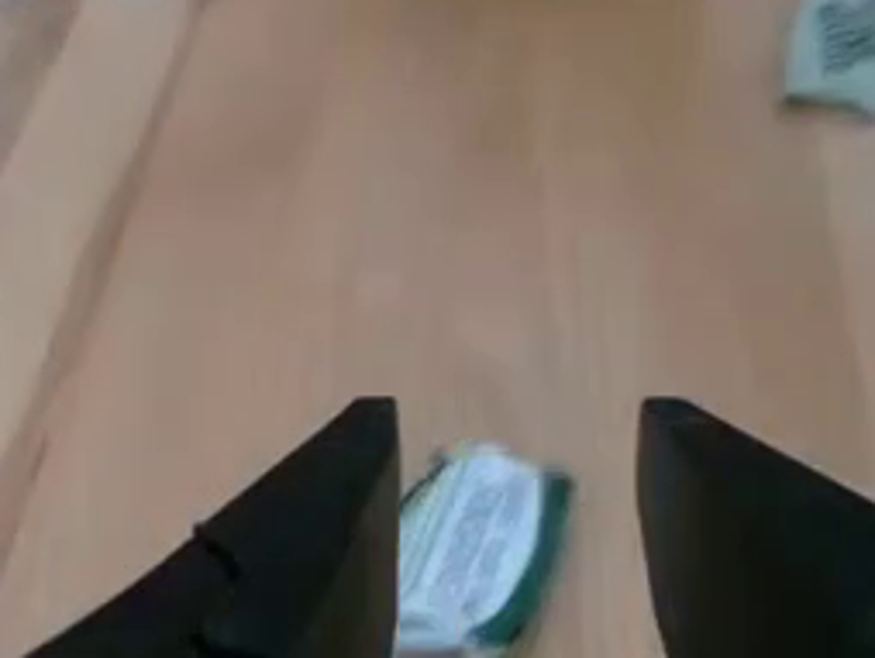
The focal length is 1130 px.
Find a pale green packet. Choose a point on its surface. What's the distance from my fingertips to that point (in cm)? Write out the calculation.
Where the fingertips would meet: pixel (512, 447), depth ≈ 10.9 cm
Pale green packet: pixel (487, 504), depth ≈ 23.2 cm
Forward = object depth − fingertip depth = 23.2 − 10.9 = 12.3 cm
Right of the fingertips ≈ 0.7 cm
Down from the fingertips ≈ 3.3 cm
Total distance = √(forward² + right² + down²) = √(12.3² + 0.7² + 3.3²) = 12.8 cm
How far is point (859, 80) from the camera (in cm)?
30.4
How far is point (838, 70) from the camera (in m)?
0.31
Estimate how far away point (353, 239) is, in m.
0.30
